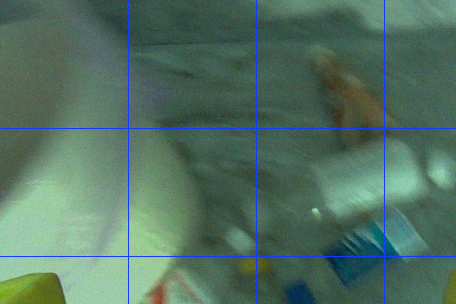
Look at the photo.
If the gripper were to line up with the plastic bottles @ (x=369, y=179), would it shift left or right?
Going by the photo, right.
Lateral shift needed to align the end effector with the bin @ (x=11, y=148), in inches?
About 9.8 inches to the left, I think.
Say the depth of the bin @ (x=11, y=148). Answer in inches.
About 16.6 inches.
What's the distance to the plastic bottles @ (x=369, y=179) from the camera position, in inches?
Looks like 16.5 inches.
